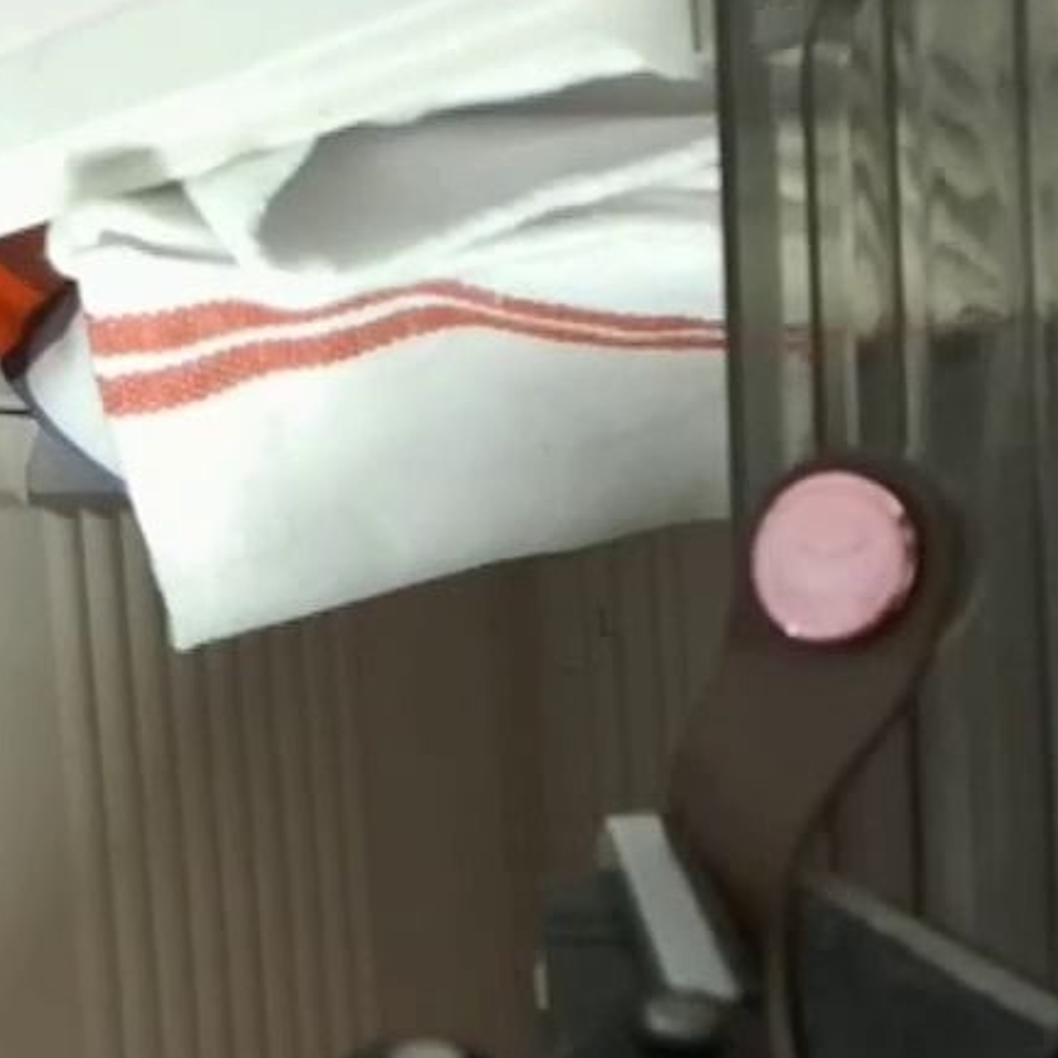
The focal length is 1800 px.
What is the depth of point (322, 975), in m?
0.458
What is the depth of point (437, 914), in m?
0.485
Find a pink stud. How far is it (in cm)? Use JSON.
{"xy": [829, 554], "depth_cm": 16.2}
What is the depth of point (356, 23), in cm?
19.6
